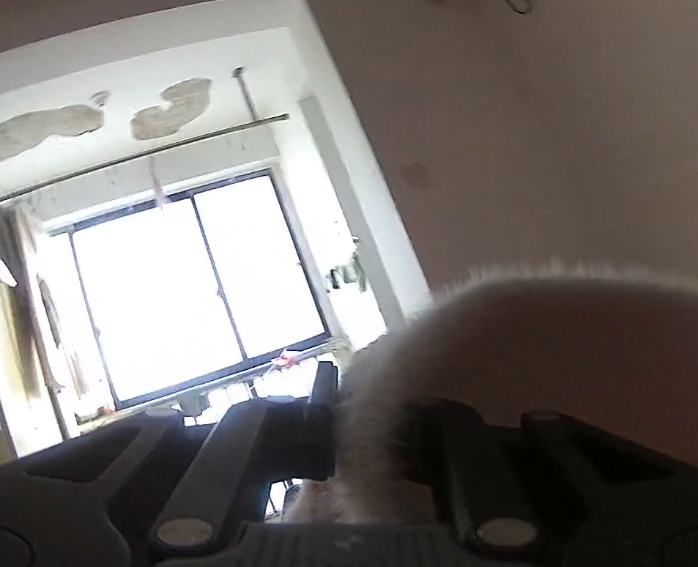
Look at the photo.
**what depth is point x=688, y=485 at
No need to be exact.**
6 centimetres

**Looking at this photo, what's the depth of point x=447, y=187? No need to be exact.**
209 centimetres

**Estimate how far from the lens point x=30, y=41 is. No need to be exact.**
183 centimetres

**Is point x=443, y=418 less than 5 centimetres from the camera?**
no

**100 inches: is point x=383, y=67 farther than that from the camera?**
no

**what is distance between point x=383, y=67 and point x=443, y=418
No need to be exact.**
224 centimetres

